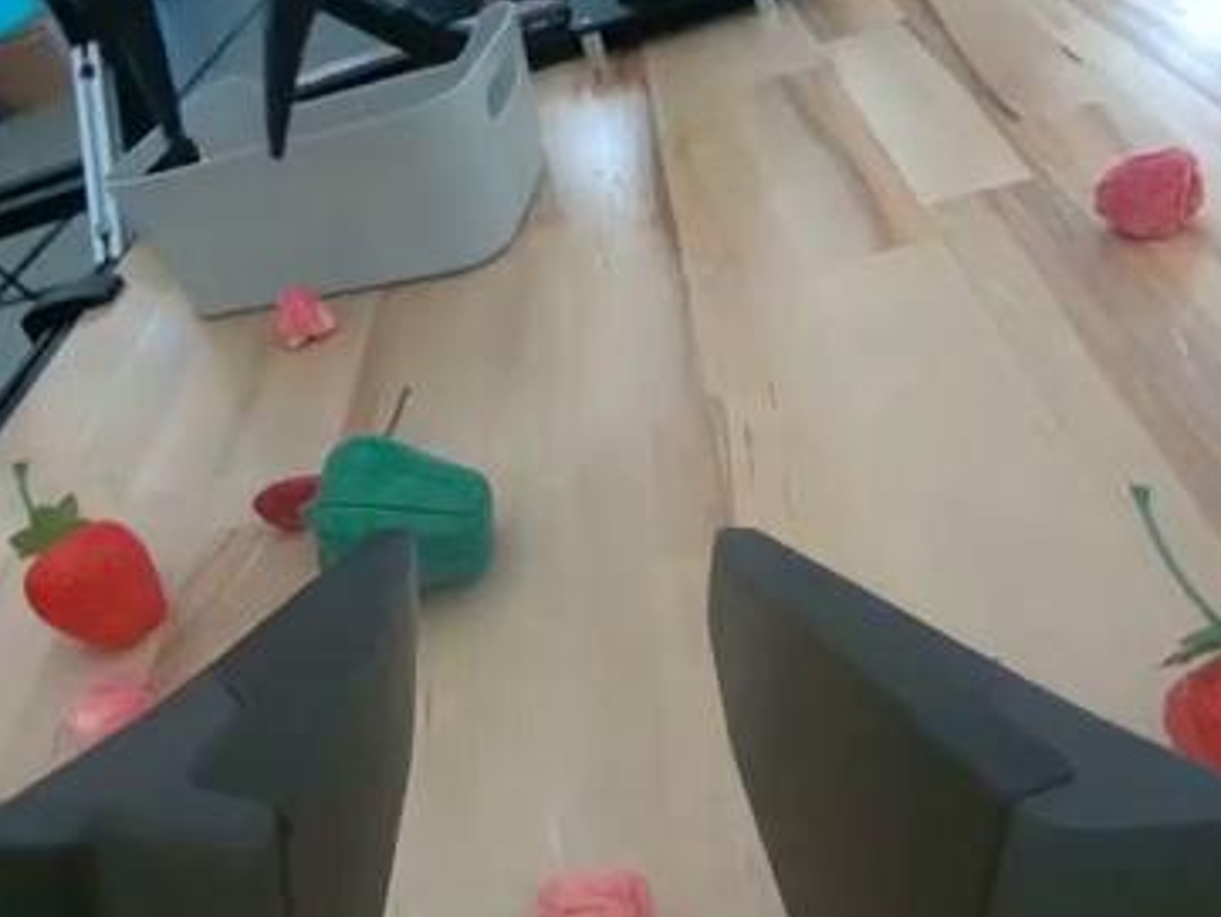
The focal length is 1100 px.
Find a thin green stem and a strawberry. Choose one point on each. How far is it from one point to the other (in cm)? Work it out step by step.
Thin green stem: at (1141, 492), depth ≈ 26.7 cm
Strawberry: at (96, 593), depth ≈ 35.0 cm
Gap in the image plane ≈ 28.8 cm
Depth gap = 35.0 − 26.7 = 8.3 cm
Straight-line distance = √(gap in the image plane² + depth gap²) = √(28.8² + 8.3²) = 30.0 cm
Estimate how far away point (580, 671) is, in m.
0.288
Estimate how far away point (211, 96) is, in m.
0.567
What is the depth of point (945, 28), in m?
0.547
